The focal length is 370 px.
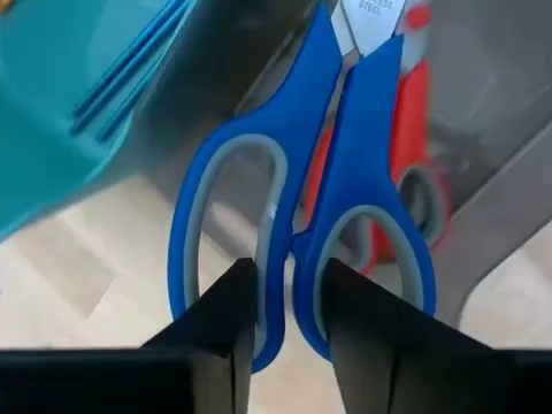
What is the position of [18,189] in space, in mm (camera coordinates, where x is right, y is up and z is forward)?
(-128, 9, 175)

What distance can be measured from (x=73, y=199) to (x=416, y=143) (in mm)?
149

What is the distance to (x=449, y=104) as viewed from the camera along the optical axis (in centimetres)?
18.0

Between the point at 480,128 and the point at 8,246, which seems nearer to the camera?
the point at 480,128

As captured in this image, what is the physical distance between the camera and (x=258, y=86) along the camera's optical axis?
198mm

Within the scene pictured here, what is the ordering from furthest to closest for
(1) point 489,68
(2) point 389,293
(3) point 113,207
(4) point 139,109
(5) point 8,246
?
(5) point 8,246, (3) point 113,207, (1) point 489,68, (4) point 139,109, (2) point 389,293

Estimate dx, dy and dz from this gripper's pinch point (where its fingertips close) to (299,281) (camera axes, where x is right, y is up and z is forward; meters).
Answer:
(0.003, 0.000, -0.012)

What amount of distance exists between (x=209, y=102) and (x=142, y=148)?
0.184ft

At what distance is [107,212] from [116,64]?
0.09 meters

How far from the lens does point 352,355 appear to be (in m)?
0.08

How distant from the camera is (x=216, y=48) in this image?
190mm

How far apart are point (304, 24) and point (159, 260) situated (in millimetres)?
159

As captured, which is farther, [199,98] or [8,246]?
[8,246]

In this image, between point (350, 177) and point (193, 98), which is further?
point (193, 98)

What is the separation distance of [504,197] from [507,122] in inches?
1.36

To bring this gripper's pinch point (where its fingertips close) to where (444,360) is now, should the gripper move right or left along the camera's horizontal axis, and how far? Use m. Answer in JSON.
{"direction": "right", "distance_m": 0.020}

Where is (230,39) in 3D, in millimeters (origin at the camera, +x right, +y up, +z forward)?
(-24, 87, 192)

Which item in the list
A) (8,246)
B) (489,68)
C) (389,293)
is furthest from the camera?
(8,246)

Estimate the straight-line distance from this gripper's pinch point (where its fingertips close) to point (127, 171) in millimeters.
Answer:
99

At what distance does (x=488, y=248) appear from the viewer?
0.619 ft

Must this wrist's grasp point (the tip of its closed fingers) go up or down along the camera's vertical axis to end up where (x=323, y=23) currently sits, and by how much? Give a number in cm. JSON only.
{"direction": "up", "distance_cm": 6.6}

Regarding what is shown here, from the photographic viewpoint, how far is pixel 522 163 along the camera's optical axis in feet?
0.58

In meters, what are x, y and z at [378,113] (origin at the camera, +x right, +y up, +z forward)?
(0.026, 0.024, 0.098)

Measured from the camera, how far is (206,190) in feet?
0.32

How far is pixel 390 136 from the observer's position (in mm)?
100

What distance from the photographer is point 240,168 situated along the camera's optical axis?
20.8 cm

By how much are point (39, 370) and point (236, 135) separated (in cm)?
7.4
